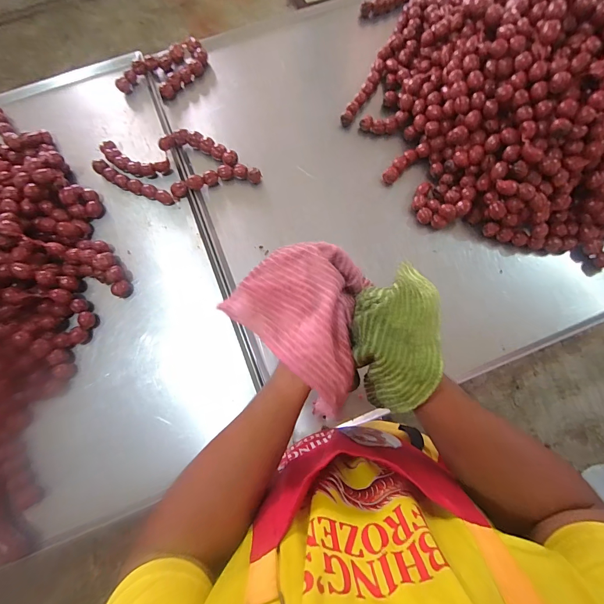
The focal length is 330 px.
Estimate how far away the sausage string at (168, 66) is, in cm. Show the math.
Edge pixels: (116, 87), (206, 51)
Real size ≈ 26.0 cm
Size in the image = √((206 − 116)² + (87 − 51)²) = 97 px
Depth = focal length × real size / size in the image = 330 × 26.0 / 97 = 88.5 cm
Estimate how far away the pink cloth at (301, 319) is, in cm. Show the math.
Edge pixels: (245, 277), (353, 390)
Real size ≈ 17.0 cm
Size in the image = √((353 − 245)² + (390 − 277)²) = 156 px
Depth = focal length × real size / size in the image = 330 × 17.0 / 156 = 36.0 cm
